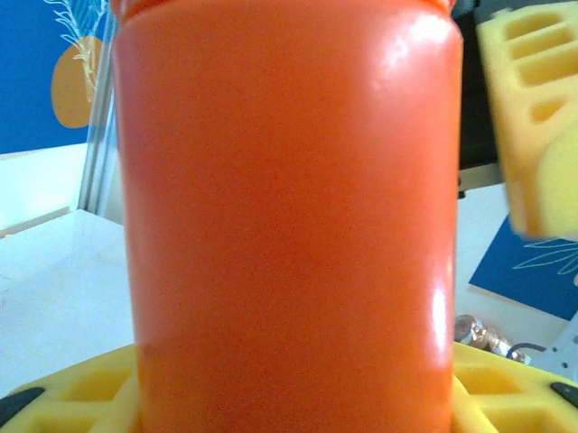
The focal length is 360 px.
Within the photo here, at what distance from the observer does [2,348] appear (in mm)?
374

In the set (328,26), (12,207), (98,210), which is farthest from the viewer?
(98,210)

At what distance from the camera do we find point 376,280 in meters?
0.046

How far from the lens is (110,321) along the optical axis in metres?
0.459

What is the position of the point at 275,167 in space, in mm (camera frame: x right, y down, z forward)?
(-2, -6, 43)

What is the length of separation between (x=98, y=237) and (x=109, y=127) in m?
0.221

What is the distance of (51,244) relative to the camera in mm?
569

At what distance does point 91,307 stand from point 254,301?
511 millimetres

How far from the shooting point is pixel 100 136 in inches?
27.29

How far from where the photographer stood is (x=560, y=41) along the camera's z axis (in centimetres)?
7.4

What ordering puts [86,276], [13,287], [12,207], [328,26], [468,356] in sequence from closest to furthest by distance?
[328,26], [468,356], [13,287], [86,276], [12,207]

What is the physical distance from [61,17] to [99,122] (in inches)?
7.56

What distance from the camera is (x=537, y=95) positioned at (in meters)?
0.063

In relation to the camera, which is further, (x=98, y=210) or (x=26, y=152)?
(x=98, y=210)

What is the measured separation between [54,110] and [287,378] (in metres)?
0.690

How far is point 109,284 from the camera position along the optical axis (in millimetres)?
526

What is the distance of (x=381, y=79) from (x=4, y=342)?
0.491 meters

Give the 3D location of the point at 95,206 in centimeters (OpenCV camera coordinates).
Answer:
(-40.4, -2.0, 73.3)

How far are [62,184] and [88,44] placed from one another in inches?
10.08

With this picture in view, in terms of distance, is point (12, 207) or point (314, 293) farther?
point (12, 207)

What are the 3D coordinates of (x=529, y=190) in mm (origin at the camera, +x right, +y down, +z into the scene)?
(38, -4, 55)

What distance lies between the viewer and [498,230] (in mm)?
655

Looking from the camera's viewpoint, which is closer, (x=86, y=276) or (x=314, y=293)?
(x=314, y=293)
